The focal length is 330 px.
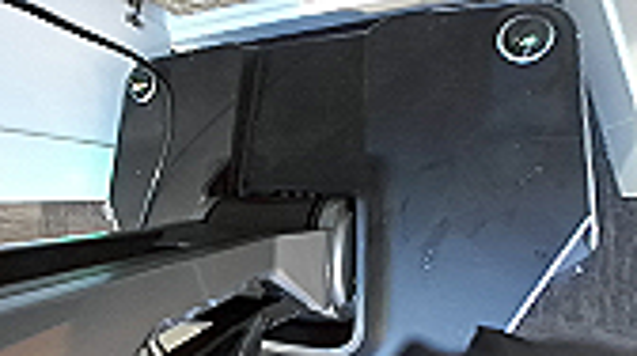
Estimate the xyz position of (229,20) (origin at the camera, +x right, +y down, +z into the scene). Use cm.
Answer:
(-17.5, -35.2, 72.3)

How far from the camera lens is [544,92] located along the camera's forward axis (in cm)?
35.1

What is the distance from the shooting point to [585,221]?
32.3cm

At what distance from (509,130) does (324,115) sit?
0.748 feet

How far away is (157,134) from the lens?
51.8cm

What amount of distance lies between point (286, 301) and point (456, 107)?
28.4cm

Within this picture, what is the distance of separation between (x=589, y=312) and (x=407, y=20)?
55.6 centimetres

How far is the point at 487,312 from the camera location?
1.109ft

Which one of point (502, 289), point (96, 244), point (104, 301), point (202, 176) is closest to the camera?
point (104, 301)

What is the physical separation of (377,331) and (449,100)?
10.88 inches

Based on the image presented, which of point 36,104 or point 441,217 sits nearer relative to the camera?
point 441,217

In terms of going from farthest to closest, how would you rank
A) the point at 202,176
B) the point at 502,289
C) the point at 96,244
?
the point at 202,176
the point at 502,289
the point at 96,244

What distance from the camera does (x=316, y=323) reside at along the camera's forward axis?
1.363 feet

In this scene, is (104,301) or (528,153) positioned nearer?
(104,301)

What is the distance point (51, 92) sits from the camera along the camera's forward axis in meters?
0.53

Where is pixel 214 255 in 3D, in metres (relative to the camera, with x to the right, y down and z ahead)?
(-0.052, 0.041, 0.180)

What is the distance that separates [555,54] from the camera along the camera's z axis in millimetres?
352

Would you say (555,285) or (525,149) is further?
(555,285)

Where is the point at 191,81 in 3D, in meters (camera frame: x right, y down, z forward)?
(-0.183, -0.155, 0.513)

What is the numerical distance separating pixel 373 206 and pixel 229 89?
27.3cm

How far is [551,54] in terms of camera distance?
353 mm

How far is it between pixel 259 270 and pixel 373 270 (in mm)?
192

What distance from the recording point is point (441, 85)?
0.39m
